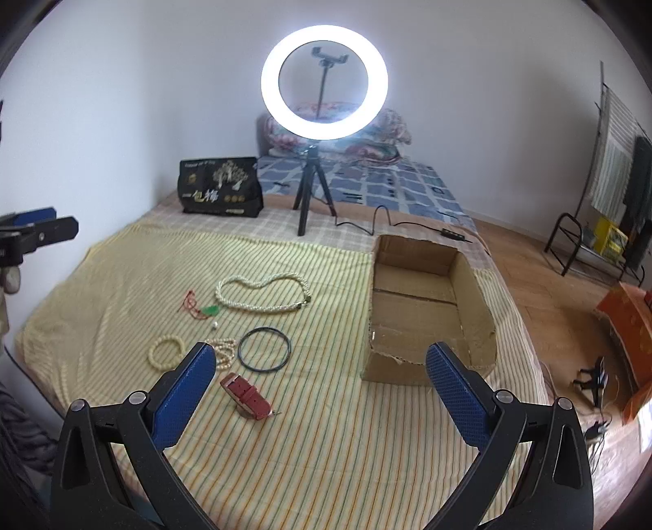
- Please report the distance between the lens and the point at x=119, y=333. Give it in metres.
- 0.286 metres
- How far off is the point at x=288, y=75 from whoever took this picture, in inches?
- 50.2 inches
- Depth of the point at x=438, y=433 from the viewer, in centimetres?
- 21.7 centimetres
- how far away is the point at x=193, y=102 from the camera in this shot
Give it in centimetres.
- 63.9 centimetres
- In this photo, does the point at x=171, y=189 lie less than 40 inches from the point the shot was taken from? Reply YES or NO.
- YES
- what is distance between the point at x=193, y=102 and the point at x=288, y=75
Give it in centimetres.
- 98.2 centimetres
